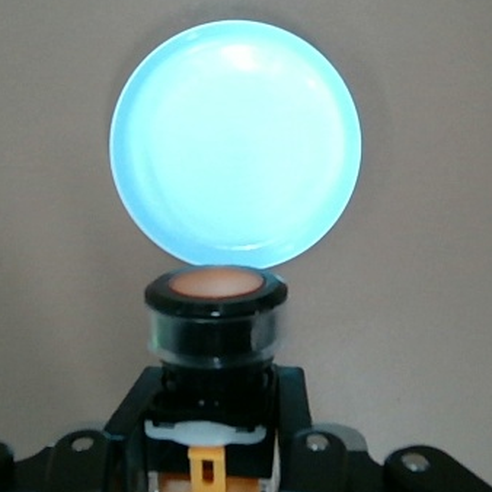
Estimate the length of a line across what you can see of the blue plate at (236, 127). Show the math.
Actual span: about 18.7 cm
Edges: (111, 144), (360, 144)
Apparent span = 360 - 111 = 249 px
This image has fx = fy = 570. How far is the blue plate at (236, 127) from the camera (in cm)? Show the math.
Depth = focal length * actual span / apparent span = 570 * 18.7 / 249 = 42.8 cm
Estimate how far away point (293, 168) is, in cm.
43.8
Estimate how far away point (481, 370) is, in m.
0.488
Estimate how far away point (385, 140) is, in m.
0.447
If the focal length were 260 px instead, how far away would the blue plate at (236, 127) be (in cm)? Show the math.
Depth = focal length * actual span / apparent span = 260 * 18.7 / 249 = 19.5 cm
